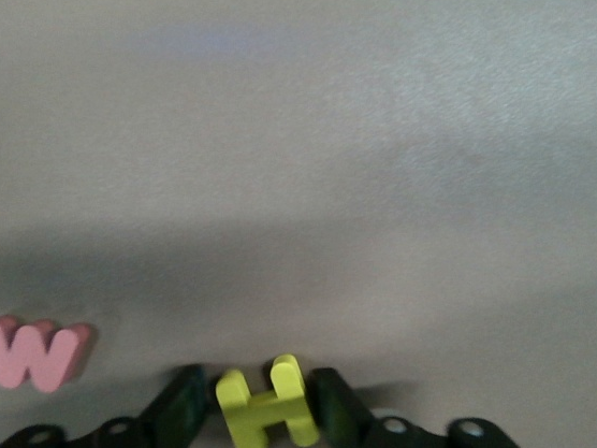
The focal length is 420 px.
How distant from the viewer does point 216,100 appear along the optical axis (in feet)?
0.47

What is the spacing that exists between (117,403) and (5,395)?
4.5cm

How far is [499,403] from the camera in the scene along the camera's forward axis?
0.490ft

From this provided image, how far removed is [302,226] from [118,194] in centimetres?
6.6

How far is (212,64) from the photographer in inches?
5.59

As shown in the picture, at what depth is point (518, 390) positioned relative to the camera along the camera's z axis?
149 mm

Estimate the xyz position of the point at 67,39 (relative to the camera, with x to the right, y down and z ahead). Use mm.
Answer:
(-81, -64, 143)

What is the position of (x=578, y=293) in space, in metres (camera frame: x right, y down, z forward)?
(0.097, 0.024, 0.145)

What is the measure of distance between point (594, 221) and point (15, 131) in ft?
0.67

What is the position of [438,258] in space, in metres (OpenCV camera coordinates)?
(0.049, 0.012, 0.145)

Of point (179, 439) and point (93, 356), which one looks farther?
point (93, 356)

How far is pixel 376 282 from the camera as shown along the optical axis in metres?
0.15

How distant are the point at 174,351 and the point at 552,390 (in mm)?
137

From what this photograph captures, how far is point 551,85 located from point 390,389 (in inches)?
4.64

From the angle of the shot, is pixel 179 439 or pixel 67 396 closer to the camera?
pixel 179 439

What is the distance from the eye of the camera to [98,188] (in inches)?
5.78

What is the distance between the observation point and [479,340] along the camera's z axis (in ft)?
0.48

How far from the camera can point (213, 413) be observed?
154 millimetres

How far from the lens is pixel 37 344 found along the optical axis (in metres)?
0.14

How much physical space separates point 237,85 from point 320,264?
0.07 metres
